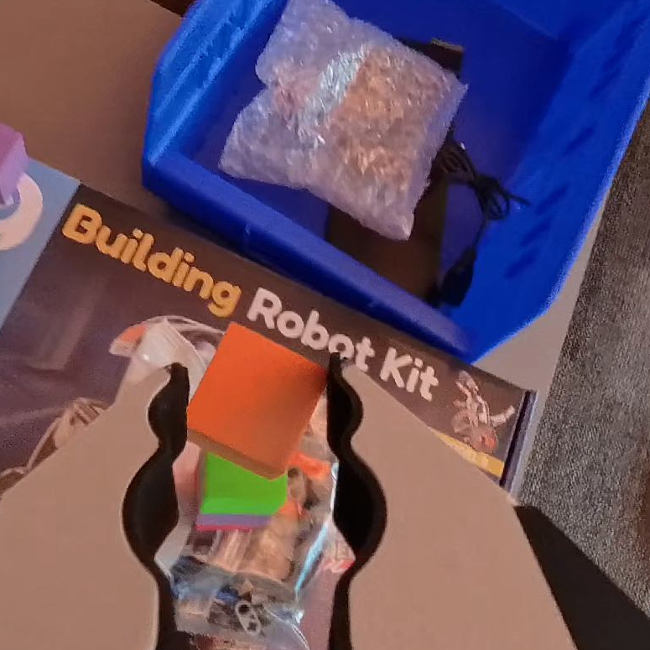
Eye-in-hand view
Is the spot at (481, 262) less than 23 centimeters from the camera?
no
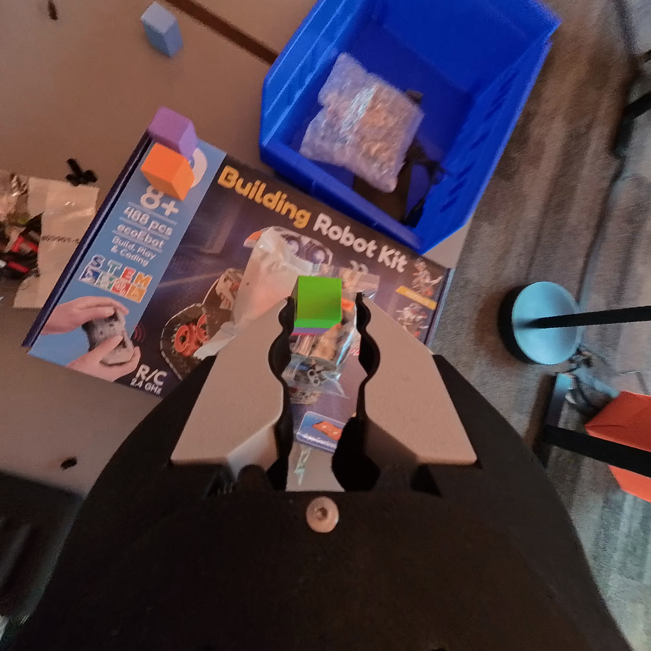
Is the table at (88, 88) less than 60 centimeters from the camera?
yes
